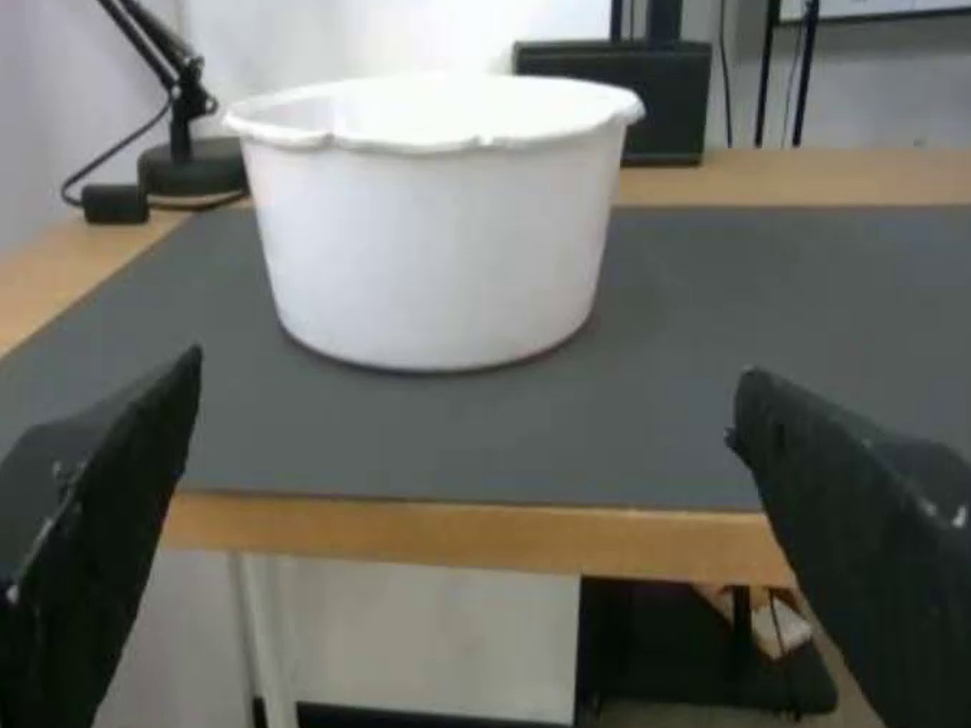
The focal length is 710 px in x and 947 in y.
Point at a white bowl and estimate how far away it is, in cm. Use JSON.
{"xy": [435, 205], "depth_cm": 32.8}
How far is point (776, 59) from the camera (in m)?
2.748
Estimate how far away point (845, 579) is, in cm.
9.9
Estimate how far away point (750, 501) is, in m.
0.279
